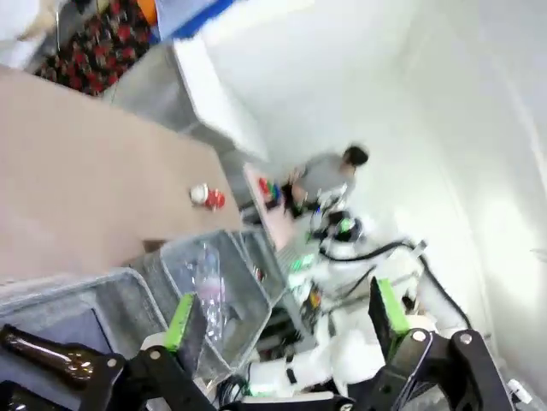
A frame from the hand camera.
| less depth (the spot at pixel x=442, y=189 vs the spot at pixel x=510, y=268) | spot at pixel x=510, y=268 |
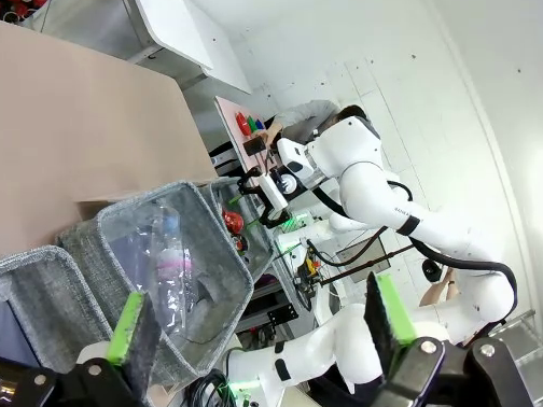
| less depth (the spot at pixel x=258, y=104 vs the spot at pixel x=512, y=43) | spot at pixel x=512, y=43 |
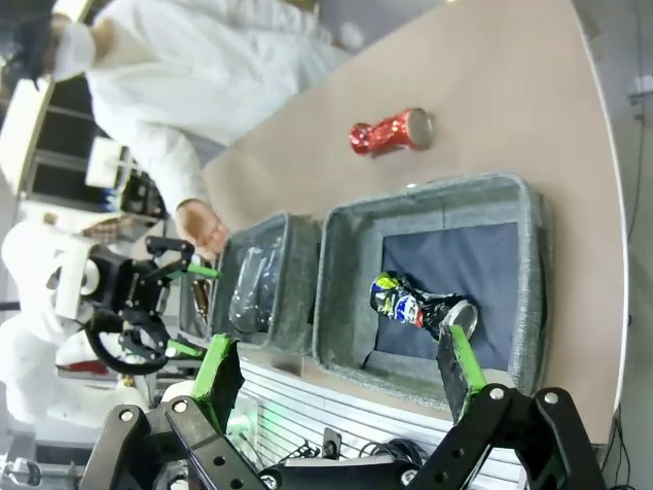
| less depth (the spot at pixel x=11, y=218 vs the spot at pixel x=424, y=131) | spot at pixel x=424, y=131 |
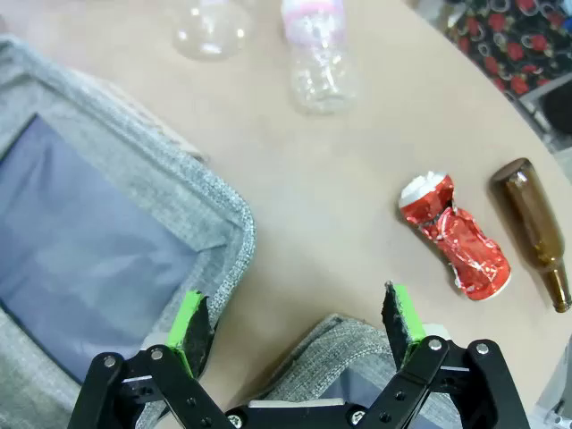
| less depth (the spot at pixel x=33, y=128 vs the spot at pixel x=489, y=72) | spot at pixel x=33, y=128 |
